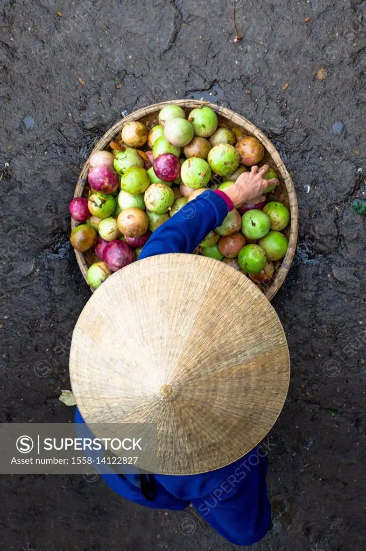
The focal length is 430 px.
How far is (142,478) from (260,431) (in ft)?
1.87

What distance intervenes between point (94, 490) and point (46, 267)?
5.10 ft

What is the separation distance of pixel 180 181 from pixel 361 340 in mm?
1547

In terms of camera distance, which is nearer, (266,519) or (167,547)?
(266,519)

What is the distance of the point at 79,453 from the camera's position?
2.95 m

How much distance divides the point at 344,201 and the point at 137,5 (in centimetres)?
186

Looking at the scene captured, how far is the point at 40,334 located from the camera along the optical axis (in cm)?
292

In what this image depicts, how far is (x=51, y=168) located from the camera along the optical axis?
288cm

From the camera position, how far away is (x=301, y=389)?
9.25 ft

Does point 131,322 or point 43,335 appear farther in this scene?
point 43,335

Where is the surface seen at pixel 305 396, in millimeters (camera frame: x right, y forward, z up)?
(807, 2820, -793)

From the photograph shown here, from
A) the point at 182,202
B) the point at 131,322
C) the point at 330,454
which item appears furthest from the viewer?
the point at 330,454

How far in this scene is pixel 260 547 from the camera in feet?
9.32

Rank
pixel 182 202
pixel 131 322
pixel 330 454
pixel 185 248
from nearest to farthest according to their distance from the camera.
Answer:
pixel 131 322
pixel 185 248
pixel 182 202
pixel 330 454

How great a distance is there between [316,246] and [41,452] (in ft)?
7.62

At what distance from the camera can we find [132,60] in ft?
9.33

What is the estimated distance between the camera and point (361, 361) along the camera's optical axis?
2789 mm

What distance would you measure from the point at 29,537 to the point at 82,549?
0.37m

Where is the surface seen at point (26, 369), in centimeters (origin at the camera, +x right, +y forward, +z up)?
(-107, 293, -64)

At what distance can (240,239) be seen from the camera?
2.39 meters

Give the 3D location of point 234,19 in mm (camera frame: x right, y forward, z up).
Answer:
(334, 2766, 1647)

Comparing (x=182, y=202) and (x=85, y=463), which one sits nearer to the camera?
(x=182, y=202)

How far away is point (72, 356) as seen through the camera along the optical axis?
1.62m
